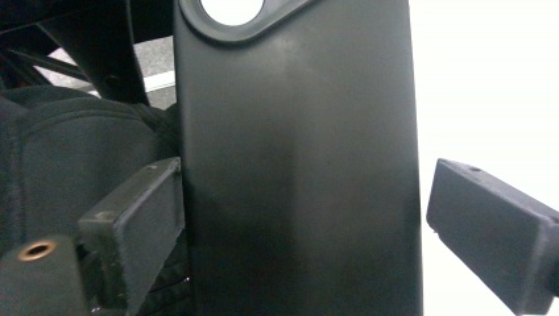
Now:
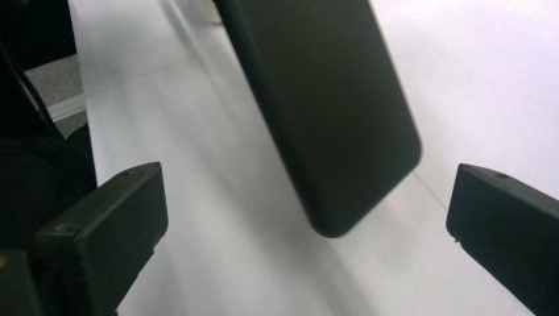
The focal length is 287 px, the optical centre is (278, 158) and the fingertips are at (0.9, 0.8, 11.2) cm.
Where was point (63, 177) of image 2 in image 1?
[160, 144]
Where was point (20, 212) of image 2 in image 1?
[127, 169]
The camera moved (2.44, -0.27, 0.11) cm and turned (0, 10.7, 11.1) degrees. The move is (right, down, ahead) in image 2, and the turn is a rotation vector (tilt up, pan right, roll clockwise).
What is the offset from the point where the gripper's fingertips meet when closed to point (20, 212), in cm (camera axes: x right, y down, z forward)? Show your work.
Same point in image 1: (127, 169)
Lens distortion: small
With the camera's turn undone = (127, 169) rotated by (0, -10.7, -11.1) degrees = (56, 209)
Shift in x = 56 - 20 = 36 px
Pixels from centre = 56 - 278 = -222 px
Depth = (focal length * move right - pixels from centre * move ahead) / shift = (287 * 2.44 - (-222) * 0.11) / 36 = (700.28 - (-24.42)) / 36 = 724.7 / 36 = 20.1 cm
Right of the camera = (x - centre x) * depth / focal length = (20 - 278) * 20.1 / 287 = -18.1 cm
Down from the camera = (y - centre y) * depth / focal length = (212 - 158) * 20.1 / 287 = 3.8 cm
From the fingertips = (right, down, depth) - fingertips = (-18.1, 3.8, 20.1) - (0.9, 0.8, 11.2) = (-19.0, 3.0, 8.9) cm
Between the fingers? no
